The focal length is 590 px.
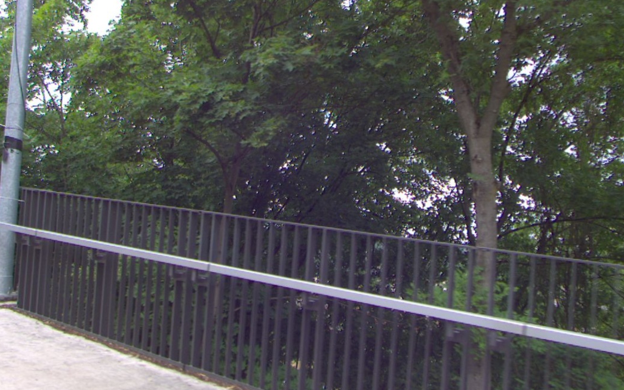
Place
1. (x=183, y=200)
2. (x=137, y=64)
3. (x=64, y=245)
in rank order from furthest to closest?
1. (x=183, y=200)
2. (x=137, y=64)
3. (x=64, y=245)

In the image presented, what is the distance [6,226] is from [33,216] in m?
0.75

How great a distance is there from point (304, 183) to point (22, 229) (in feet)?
23.5

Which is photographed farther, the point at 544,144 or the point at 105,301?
the point at 544,144

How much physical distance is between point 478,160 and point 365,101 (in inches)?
82.2

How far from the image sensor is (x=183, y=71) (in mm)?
8358

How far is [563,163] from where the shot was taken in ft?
41.6

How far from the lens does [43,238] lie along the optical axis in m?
5.88

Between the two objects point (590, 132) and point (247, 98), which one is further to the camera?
point (590, 132)

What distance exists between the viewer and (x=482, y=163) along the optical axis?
683cm

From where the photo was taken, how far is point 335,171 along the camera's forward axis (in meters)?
16.4

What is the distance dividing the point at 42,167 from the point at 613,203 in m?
11.2

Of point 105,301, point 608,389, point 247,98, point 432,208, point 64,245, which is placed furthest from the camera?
point 432,208

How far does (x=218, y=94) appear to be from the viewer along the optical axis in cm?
782

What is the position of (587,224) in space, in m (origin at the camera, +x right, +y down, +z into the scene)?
(5.81, 0.61, 12.65)

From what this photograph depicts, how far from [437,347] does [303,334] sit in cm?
278

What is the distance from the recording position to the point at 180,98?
7476 millimetres

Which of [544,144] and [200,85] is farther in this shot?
[544,144]

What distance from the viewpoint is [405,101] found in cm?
786

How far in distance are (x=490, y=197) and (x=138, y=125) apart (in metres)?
6.67

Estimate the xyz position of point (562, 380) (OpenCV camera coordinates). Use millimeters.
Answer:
(2973, 2122, 7012)

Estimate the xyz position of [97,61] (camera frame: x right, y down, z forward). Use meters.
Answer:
(-3.43, -2.04, 9.40)

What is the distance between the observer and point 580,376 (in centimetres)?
669
